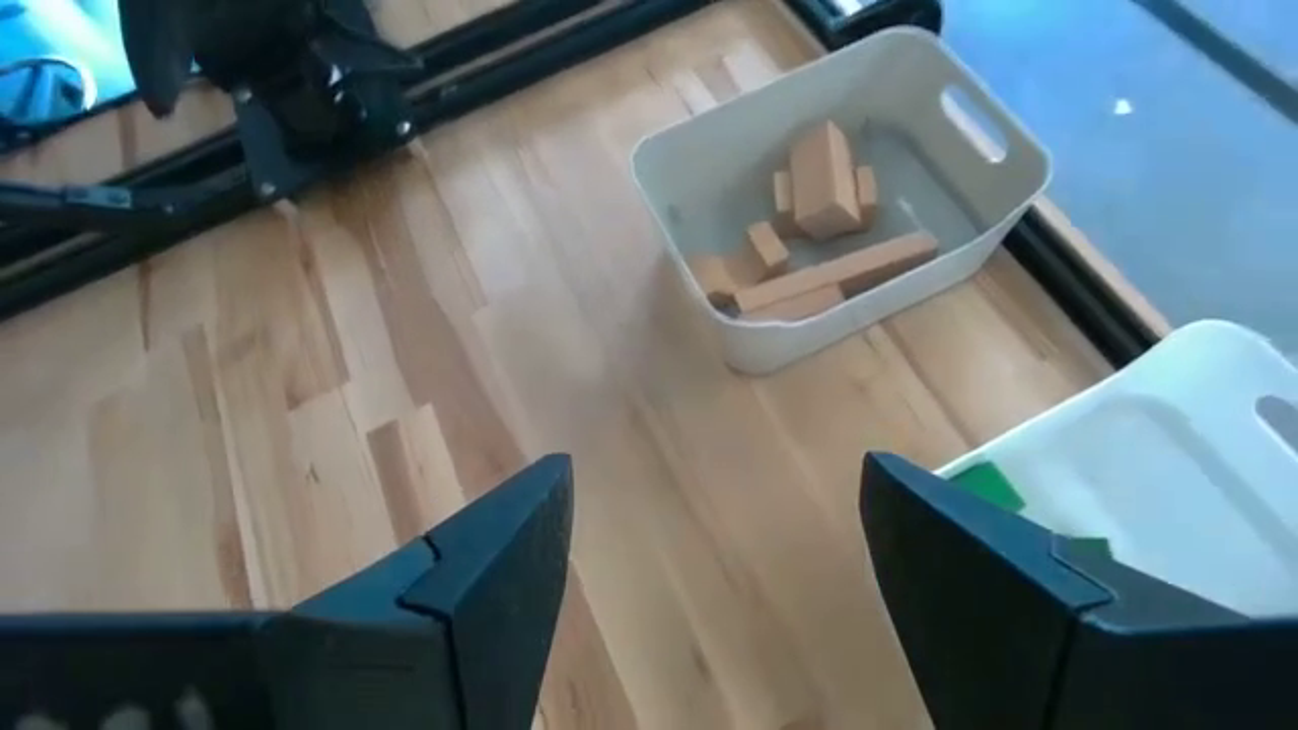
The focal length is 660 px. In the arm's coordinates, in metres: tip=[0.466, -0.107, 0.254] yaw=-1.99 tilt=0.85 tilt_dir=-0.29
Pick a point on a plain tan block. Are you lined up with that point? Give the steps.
Plain tan block: at (781, 181)
Going straight down, the gripper lands at: (757, 636)
Error right in the image ~ 0.033 m
Error up in the image ~ 0.261 m
Image right, in the arm's axes = (cos(yaw), sin(yaw)) = (cos(-1.99), sin(-1.99)) = (-0.407, -0.913)
Image up, in the arm's axes = (-sin(yaw), cos(yaw)) = (0.913, -0.407)
Move = error right * image right + error up * image up = 0.033 * (-0.407, -0.913) + 0.261 * (0.913, -0.407) = (0.225, -0.136) m
New position = tip + move = (0.466, -0.107) + (0.225, -0.136) = (0.691, -0.243) m
Length of the move = sqrt(0.225**2 + (-0.136)**2) = 0.263 m
Lined up (within 0.02 m)? 0.263 >= 0.02, so no
